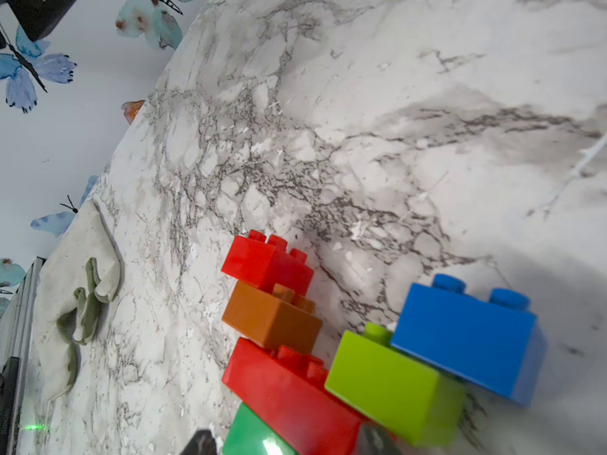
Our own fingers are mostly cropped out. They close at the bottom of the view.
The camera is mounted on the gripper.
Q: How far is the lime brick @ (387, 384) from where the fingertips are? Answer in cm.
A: 3.5
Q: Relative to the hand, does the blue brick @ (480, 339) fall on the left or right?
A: right
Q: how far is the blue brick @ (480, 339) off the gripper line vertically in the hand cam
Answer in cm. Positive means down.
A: -3.5
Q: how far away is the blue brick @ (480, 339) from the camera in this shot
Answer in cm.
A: 8.2
